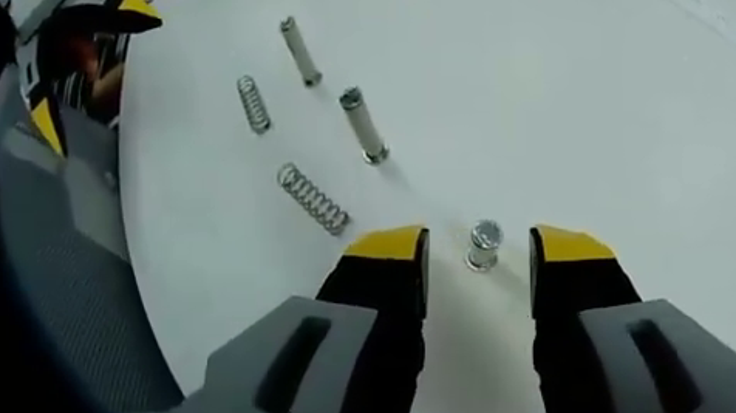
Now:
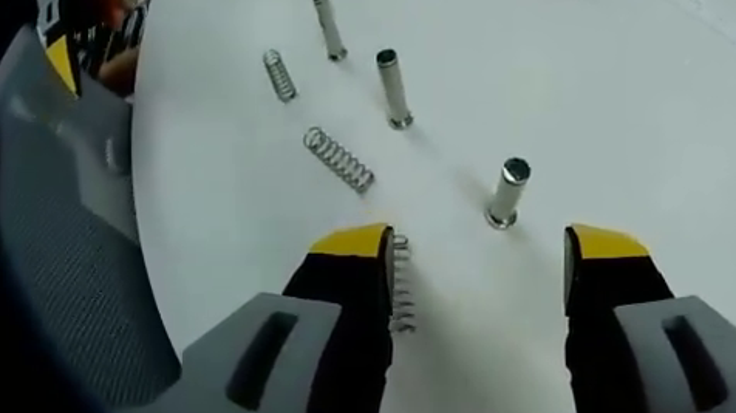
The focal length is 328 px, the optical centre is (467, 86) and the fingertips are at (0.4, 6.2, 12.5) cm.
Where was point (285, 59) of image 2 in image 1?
[259, 85]
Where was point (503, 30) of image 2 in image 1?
[488, 43]
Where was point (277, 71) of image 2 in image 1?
[251, 100]
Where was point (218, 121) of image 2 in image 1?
[197, 153]
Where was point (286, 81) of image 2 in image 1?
[260, 110]
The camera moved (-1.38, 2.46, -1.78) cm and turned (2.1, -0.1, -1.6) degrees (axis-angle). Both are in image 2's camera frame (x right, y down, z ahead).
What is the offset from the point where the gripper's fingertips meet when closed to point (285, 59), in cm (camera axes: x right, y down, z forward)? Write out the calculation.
Same point in image 1: (259, 85)
Lens distortion: significant, but it mostly cancels in the depth
Corrected for the turn = (259, 85) rotated by (-2.1, 0.1, 1.6) degrees = (260, 91)
Parallax in y = 91 - 59 = 32 px
Pixels from centre = 91 - 86 = 5 px
Depth = (focal length · move down - pixels from centre · move ahead) / parallax = (328 · 2.46 - 5 · (-1.78)) / 32 = (806.88 - (-8.9)) / 32 = 815.78 / 32 = 25.5 cm
Right of the camera ≈ -15.9 cm
Down from the camera ≈ -2.4 cm
Offset = (right, down, depth) - fingertips = (-15.9, -2.4, 25.5) - (0.4, 6.2, 12.5) = (-16.3, -8.6, 13.0) cm
Is that point where the fingertips would close? no
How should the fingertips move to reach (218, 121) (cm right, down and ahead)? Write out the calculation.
Same point in image 1: (197, 153)
Lens distortion: too large to triangulate
Estimated depth ≈ 20.2 cm
Right of the camera ≈ -19.5 cm
Down from the camera ≈ 2.7 cm
Offset = (right, down, depth) - fingertips = (-19.5, 2.7, 20.2) - (0.4, 6.2, 12.5) = (-19.9, -3.5, 7.7) cm
Is that point where the fingertips would close? no
